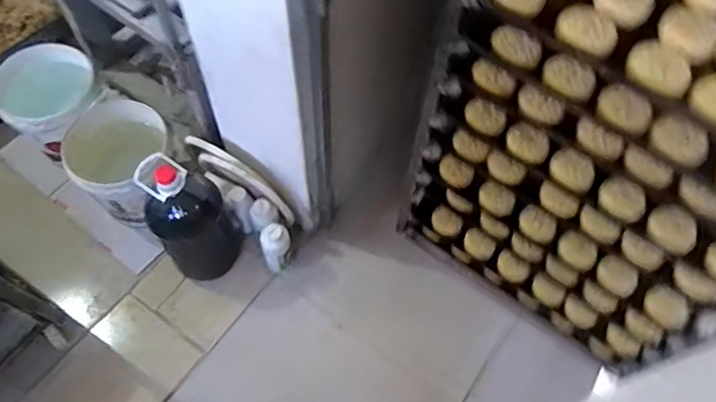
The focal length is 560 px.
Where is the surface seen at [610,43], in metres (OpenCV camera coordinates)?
(0.323, -0.201, 0.722)

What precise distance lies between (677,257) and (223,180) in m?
1.054

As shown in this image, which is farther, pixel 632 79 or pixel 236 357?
pixel 236 357

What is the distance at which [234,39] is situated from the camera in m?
1.174

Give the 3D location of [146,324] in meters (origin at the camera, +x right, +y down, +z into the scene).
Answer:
(-0.563, 0.330, 1.504)

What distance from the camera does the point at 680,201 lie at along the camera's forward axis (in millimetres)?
869

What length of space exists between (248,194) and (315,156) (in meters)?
0.282

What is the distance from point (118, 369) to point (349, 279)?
24.42 inches

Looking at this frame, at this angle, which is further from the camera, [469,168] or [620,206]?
[469,168]

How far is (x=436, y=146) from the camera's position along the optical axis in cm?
110.8

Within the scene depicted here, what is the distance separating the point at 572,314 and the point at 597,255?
0.224 m

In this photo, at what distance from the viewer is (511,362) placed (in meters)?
1.491

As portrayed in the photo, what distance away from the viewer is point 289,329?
4.990 ft

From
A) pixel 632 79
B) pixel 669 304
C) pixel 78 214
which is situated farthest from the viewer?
pixel 78 214

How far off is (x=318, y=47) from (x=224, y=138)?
0.565 metres

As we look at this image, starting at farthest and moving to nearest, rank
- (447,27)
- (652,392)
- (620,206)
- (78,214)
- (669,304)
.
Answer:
1. (78,214)
2. (652,392)
3. (669,304)
4. (620,206)
5. (447,27)

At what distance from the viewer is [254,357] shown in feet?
4.881

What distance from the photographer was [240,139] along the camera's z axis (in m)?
1.433

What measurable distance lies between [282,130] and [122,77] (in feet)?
1.831

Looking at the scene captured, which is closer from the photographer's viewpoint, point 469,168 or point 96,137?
point 469,168

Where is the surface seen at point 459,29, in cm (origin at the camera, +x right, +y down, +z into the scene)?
(15.1, -25.4, 84.3)

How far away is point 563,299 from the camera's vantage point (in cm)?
123.7

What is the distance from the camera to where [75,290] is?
4.931ft
